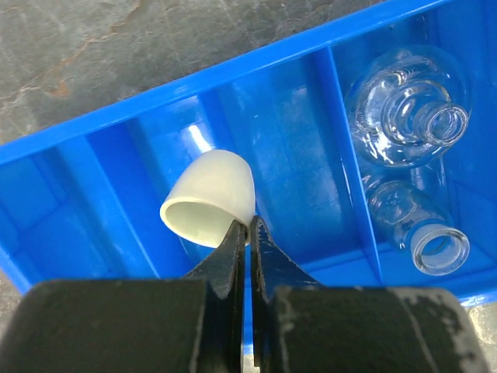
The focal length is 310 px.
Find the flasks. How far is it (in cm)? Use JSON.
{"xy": [409, 109], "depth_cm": 17.3}
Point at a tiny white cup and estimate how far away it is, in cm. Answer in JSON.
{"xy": [211, 198], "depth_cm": 13.1}
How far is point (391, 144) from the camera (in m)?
0.192
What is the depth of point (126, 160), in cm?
23.9
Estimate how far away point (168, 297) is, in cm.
3.3
